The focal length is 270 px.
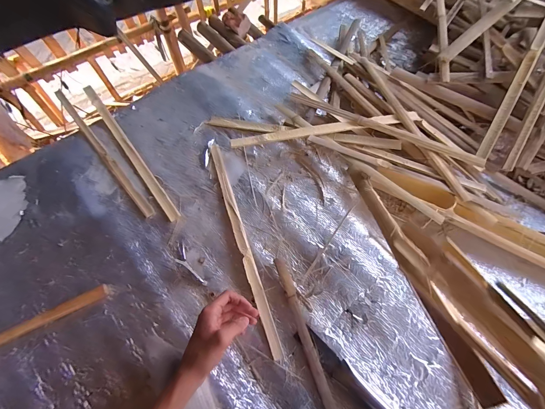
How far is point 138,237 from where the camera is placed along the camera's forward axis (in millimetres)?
602

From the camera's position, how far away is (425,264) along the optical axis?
1.377ft

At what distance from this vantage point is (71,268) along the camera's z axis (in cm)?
55.8

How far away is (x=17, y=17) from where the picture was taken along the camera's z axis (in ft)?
2.778

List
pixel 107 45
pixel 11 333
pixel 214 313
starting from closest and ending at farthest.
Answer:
pixel 214 313 → pixel 11 333 → pixel 107 45

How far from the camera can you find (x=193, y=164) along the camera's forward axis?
686 mm

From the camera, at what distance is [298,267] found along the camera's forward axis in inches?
23.10

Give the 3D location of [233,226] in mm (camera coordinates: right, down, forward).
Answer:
(-88, 50, 610)

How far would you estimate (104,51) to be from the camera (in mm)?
1186

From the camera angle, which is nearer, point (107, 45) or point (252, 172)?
point (252, 172)

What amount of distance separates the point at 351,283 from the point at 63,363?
569 millimetres

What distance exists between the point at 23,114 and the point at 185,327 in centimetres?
126.0

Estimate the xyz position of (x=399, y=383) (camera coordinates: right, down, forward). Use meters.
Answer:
(0.233, 0.327, 0.492)

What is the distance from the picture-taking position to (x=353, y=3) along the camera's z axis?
1.106m

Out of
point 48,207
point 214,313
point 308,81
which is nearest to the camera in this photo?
point 214,313

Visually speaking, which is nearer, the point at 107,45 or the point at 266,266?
the point at 266,266

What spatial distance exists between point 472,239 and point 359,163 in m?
0.308

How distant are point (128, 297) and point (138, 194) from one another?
0.237m

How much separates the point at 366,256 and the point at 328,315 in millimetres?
151

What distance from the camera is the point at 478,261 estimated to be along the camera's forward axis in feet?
1.965

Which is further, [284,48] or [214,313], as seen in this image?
[284,48]

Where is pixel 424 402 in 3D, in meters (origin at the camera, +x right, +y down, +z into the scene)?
(0.271, 0.353, 0.481)

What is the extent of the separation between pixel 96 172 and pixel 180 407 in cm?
55.6
